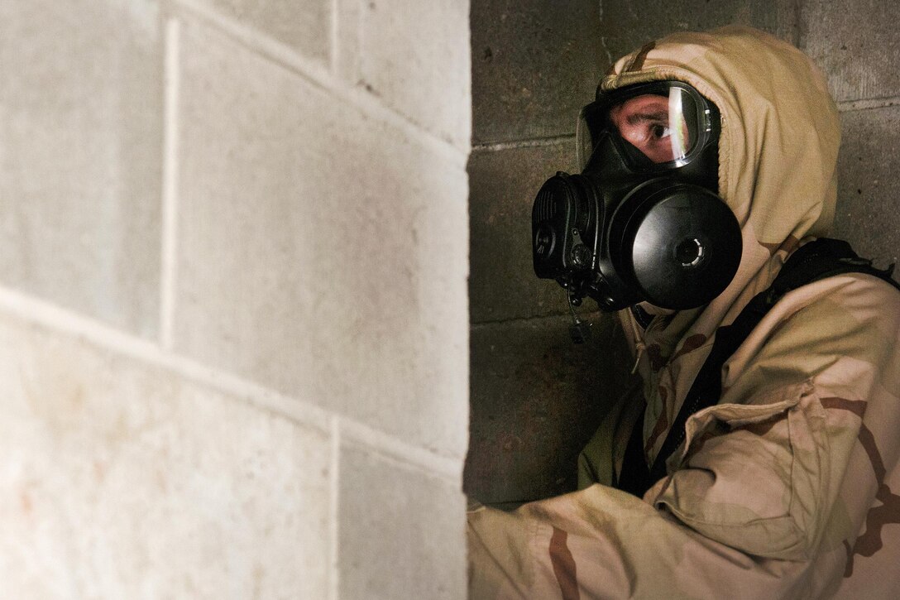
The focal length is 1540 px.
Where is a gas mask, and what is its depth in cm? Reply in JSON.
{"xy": [640, 204], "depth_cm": 135.4}
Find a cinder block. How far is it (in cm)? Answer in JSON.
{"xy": [318, 246], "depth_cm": 89.8}
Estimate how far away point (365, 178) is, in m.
0.927
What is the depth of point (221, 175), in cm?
85.0
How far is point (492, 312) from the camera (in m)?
1.731
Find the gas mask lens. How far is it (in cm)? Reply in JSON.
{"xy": [643, 128], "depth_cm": 144.2}
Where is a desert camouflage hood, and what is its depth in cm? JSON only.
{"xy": [749, 181], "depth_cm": 139.3}
